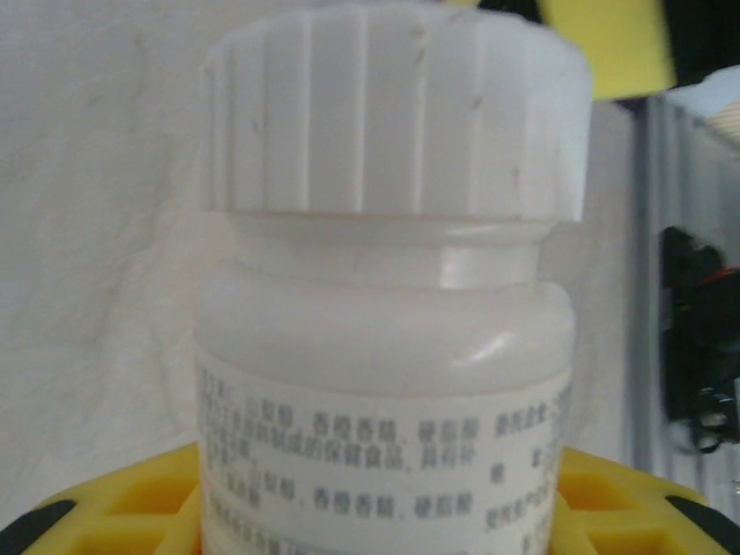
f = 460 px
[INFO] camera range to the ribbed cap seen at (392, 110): 0.046 m
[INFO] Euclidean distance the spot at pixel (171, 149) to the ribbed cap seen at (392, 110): 0.310 m
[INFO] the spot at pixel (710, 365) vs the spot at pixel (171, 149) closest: the spot at pixel (171, 149)
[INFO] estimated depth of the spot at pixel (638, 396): 0.360 m
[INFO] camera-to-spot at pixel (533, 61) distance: 0.048 m
